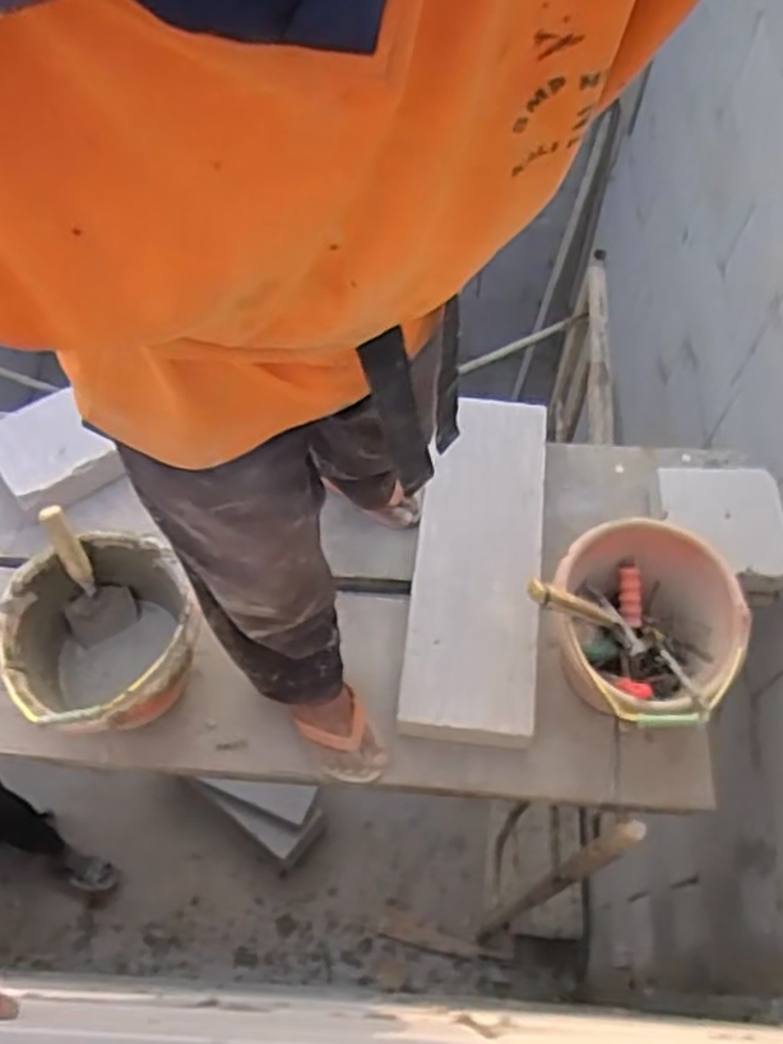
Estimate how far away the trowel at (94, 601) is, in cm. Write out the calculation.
Edges: (52, 506), (112, 637)
Actual span: about 21.2 cm
Apparent span = sqrt((112 - 52)^2 + (637 - 506)^2) = 144 px
Focal length: about 820 px
Distance = focal length * actual span / apparent span = 820 * 21.2 / 144 = 120.7 cm
